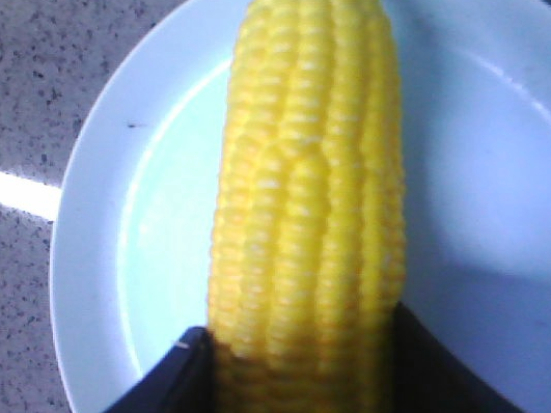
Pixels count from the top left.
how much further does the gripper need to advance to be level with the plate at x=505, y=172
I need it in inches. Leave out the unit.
1.2
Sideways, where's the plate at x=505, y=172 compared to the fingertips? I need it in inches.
right: 2.0
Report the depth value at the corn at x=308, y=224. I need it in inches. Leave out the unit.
4.0
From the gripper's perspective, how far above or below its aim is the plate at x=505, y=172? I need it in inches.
up: 1.4
